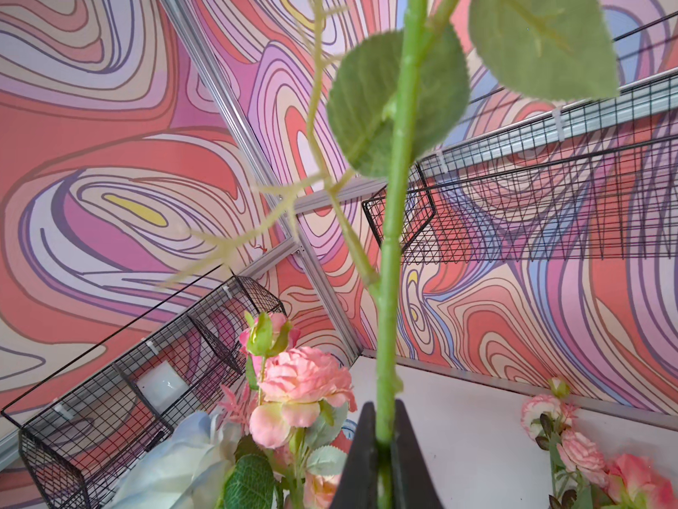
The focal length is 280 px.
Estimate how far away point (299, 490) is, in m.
0.20
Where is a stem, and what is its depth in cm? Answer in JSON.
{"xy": [391, 266], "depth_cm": 7.0}
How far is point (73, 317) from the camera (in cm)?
47.1
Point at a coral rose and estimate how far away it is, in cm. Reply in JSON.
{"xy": [580, 454], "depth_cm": 39.0}
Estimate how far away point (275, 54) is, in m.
0.55
